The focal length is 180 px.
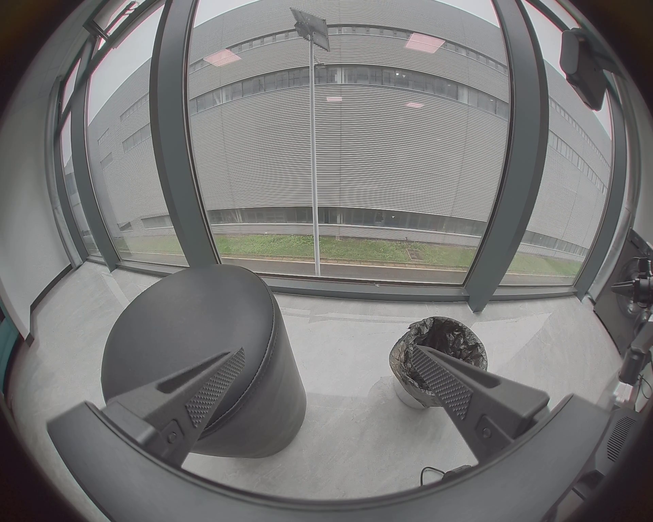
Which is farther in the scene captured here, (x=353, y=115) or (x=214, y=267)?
(x=353, y=115)

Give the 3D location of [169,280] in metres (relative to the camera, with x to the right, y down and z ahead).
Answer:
(-0.294, 0.036, 0.260)

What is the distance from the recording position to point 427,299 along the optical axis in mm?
813

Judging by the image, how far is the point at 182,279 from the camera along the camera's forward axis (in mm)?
268

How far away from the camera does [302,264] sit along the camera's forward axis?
2.926ft

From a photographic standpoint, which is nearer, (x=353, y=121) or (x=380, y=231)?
(x=353, y=121)

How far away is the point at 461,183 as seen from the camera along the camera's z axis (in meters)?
0.586

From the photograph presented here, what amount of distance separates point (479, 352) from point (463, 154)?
709 mm

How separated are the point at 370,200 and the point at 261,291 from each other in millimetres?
586

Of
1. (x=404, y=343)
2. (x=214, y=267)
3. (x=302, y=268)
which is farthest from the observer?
(x=302, y=268)

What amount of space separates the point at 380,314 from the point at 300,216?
0.573 m

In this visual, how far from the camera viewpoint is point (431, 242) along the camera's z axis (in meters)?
0.746

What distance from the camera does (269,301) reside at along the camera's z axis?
25.3cm

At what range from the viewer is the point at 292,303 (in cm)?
84.5

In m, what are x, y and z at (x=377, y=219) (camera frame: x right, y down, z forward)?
(0.214, -0.182, 0.726)

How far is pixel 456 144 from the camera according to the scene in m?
0.510

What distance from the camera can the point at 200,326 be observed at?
19.7 centimetres

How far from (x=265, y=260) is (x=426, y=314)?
0.861 metres

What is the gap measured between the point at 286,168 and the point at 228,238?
0.490 metres

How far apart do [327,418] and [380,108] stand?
1.051 m

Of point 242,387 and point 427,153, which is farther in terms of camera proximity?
point 427,153

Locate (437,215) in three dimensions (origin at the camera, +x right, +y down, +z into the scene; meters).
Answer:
(0.481, -0.204, 0.677)

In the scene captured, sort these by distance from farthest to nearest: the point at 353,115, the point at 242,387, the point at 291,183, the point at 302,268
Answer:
the point at 302,268, the point at 291,183, the point at 353,115, the point at 242,387
